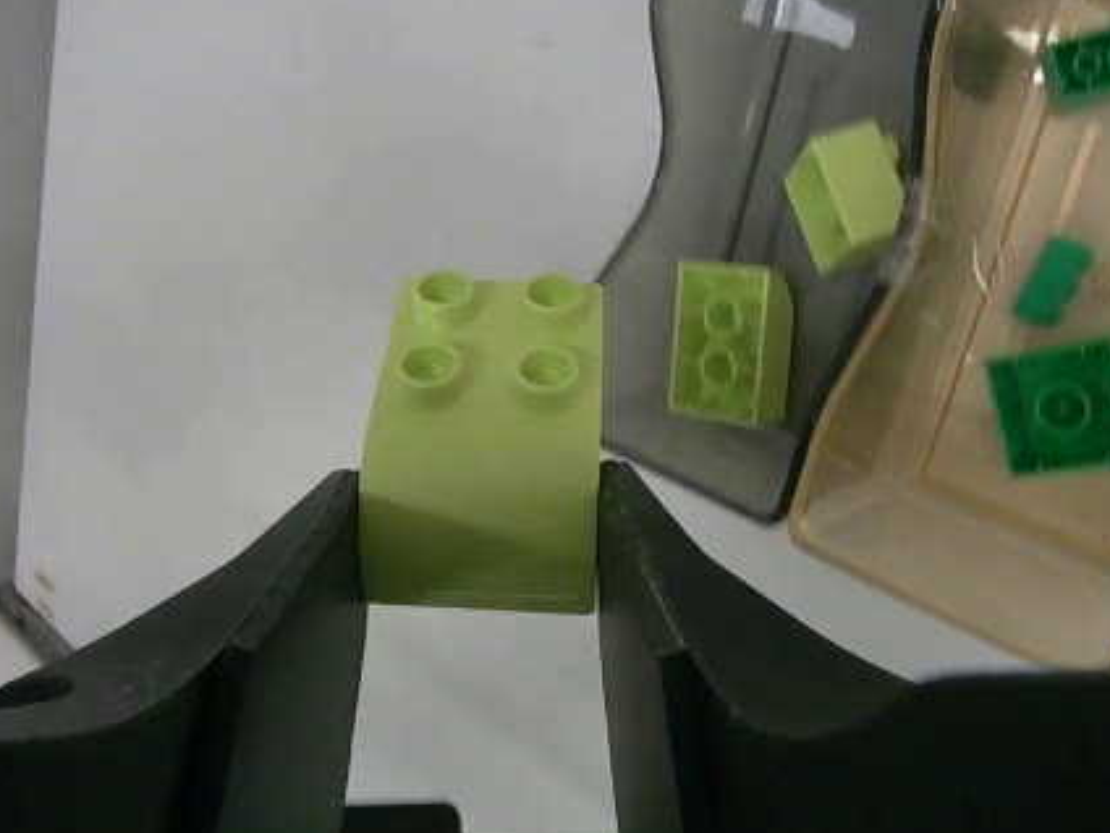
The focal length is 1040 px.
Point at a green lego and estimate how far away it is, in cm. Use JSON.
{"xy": [483, 436], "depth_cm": 13.8}
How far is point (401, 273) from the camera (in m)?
0.444
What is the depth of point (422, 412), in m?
0.143
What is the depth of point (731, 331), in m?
0.315
